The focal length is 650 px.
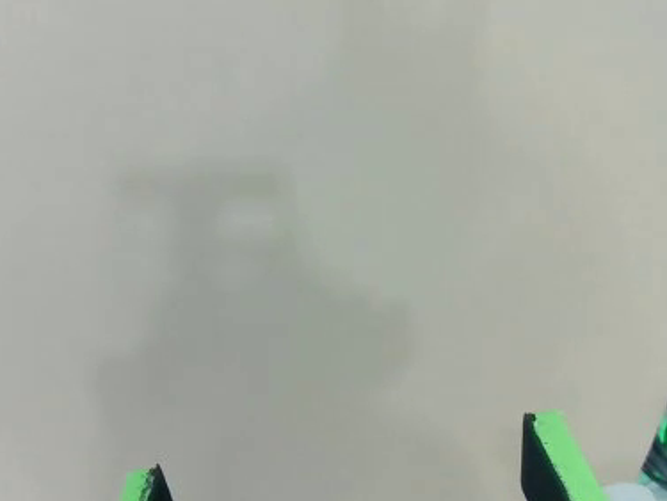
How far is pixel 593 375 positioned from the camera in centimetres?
36.4

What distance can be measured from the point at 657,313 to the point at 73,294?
1.116 ft

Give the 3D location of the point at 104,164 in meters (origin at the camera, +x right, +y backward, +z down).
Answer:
(-0.114, -0.309, -0.045)

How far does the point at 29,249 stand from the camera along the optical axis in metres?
0.31

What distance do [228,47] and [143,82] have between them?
0.153 ft

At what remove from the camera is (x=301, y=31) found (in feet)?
1.05

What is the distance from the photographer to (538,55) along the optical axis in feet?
1.12

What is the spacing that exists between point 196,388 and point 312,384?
61mm

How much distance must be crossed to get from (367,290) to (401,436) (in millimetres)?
85

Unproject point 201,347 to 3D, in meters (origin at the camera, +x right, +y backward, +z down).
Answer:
(-0.067, -0.325, 0.050)

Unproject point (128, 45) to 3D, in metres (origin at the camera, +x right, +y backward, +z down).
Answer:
(-0.101, -0.306, -0.106)

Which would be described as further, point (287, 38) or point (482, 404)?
point (482, 404)

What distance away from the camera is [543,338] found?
0.36 meters

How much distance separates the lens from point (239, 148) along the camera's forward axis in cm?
32.0

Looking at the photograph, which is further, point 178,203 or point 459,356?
point 459,356

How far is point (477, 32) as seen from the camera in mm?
335

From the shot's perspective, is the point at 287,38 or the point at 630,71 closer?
the point at 287,38

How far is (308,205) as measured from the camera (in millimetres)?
328

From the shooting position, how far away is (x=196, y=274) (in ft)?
1.05

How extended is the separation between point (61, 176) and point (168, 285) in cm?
7.9

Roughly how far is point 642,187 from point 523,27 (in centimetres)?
11.7
